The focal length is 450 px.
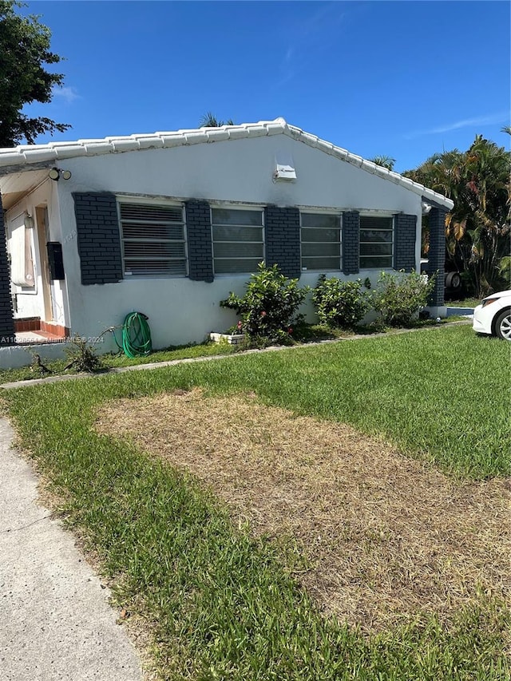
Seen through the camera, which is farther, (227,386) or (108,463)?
(227,386)

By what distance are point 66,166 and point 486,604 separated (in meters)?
7.86

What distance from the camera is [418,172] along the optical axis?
66.8 feet

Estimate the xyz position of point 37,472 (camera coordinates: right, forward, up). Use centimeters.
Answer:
(-172, 355, -104)

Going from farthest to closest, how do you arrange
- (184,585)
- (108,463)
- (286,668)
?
(108,463) → (184,585) → (286,668)

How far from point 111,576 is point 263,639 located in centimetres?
89

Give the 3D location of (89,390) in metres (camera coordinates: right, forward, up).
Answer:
(-2.07, 5.61, -0.63)

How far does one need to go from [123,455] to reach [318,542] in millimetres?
1839

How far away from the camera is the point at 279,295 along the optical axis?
8.97m

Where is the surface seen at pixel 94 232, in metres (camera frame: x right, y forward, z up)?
(-2.75, 7.70, 1.84)

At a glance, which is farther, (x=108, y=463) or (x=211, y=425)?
(x=211, y=425)

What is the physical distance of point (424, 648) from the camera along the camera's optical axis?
182cm

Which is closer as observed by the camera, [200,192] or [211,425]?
[211,425]

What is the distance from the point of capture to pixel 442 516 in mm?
2756

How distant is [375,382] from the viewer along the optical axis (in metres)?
5.62

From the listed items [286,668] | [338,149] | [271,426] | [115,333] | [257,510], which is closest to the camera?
[286,668]

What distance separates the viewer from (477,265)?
62.6ft

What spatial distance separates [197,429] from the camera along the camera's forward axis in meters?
4.31

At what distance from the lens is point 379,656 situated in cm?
178

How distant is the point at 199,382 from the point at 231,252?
446 cm

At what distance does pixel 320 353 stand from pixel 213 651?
619 cm

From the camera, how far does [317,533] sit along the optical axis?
8.58ft

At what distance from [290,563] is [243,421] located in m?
2.19
